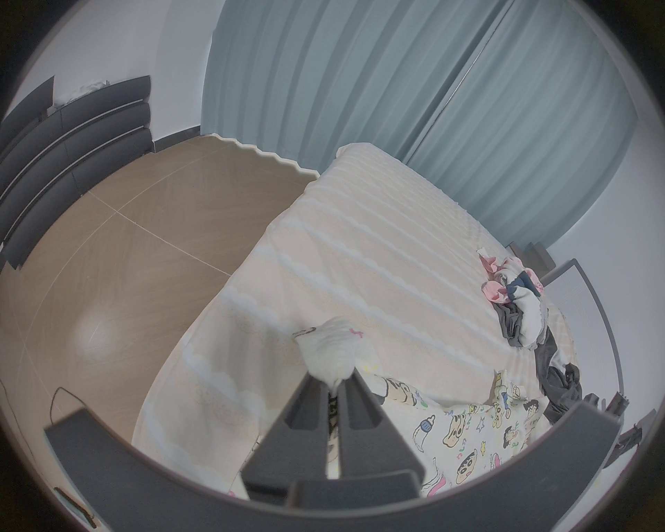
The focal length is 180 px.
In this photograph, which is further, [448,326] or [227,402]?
[448,326]

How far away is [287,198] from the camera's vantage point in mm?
1015

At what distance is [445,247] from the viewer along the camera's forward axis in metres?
0.442

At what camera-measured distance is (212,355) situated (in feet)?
0.446

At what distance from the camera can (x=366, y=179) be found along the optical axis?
1.654 feet

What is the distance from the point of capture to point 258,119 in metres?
1.055

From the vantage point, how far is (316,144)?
3.758 feet

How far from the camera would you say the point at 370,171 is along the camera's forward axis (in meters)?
0.564

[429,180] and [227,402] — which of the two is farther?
[429,180]

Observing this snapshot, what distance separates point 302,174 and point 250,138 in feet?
1.778

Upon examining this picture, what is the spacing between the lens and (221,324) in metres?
0.158

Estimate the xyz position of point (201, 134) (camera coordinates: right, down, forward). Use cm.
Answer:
(-116.1, -116.0, 114.6)

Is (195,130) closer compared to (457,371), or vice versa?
(457,371)

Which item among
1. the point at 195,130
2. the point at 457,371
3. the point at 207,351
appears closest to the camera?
the point at 207,351

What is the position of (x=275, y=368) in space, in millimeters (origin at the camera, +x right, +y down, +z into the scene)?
(-53, 96, 150)

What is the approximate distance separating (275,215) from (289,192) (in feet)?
0.879

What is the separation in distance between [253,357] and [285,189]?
1.099 metres

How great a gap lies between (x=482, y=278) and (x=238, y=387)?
62.9 centimetres

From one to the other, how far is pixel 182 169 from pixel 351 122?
111.4 centimetres

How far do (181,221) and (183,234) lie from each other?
8.4cm

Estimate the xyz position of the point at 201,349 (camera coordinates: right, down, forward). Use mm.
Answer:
(-124, 79, 137)

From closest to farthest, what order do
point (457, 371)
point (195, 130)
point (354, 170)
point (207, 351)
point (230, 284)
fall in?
point (207, 351) < point (230, 284) < point (457, 371) < point (354, 170) < point (195, 130)

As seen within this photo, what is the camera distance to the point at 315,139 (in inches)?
44.07
